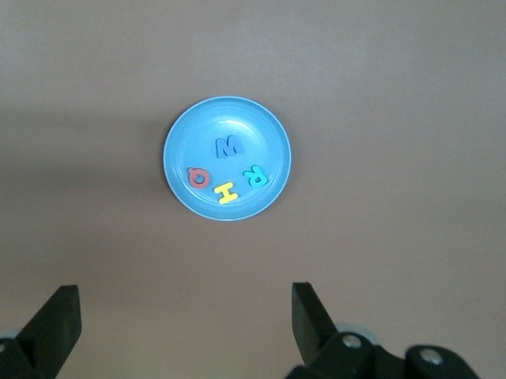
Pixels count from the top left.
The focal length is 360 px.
The physical width of the blue plate comes out to 19.5 cm.
The blue plate appears at a camera distance of 56.9 cm.
